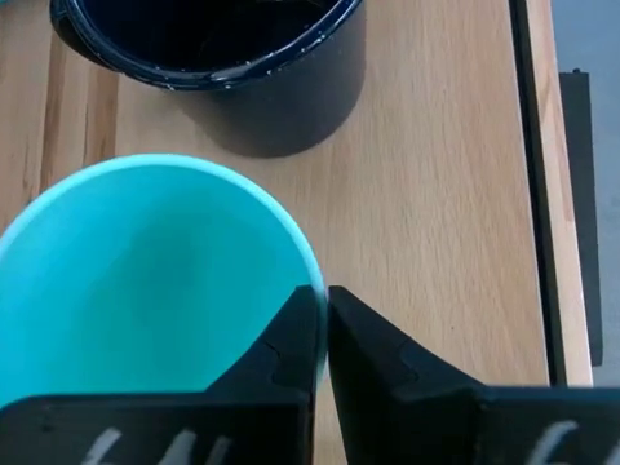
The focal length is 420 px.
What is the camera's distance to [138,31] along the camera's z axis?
14.9 cm

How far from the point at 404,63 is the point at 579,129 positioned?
61.7 cm

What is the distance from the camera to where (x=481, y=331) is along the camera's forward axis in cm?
17.9

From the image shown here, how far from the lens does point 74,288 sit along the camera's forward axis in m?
0.12

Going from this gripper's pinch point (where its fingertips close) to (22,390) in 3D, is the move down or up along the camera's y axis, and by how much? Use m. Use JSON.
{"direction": "down", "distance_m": 0.020}

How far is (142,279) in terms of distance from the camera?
136mm

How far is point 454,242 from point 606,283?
1.10 metres

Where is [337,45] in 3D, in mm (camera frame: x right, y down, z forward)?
(8, -55, 124)

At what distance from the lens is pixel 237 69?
111mm

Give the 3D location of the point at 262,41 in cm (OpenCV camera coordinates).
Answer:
(-2.3, -9.4, 20.4)

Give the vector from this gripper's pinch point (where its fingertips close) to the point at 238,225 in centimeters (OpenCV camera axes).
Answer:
(-2.5, -2.1, 1.3)

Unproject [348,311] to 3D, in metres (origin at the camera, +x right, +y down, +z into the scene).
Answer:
(0.008, 0.017, 0.088)

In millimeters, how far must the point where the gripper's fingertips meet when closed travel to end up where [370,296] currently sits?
80

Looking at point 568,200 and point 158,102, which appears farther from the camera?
point 568,200

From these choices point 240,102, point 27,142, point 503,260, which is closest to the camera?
point 240,102

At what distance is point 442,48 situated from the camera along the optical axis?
19.6 centimetres

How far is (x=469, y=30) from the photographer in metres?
0.20

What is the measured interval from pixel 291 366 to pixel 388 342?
0.063ft

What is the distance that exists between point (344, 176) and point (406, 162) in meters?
0.03

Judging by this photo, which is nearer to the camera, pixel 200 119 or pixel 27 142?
pixel 200 119

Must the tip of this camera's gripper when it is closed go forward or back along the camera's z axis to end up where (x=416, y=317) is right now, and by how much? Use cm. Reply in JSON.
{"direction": "forward", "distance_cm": 7.3}

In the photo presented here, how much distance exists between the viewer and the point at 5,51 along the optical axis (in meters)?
0.40

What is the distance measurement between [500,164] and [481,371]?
0.09 meters

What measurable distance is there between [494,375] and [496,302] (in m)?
0.03

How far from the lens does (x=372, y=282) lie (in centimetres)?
18.6

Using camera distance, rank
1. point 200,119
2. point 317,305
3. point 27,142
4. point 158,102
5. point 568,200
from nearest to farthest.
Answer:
point 317,305
point 200,119
point 158,102
point 568,200
point 27,142

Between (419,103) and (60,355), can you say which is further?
(419,103)
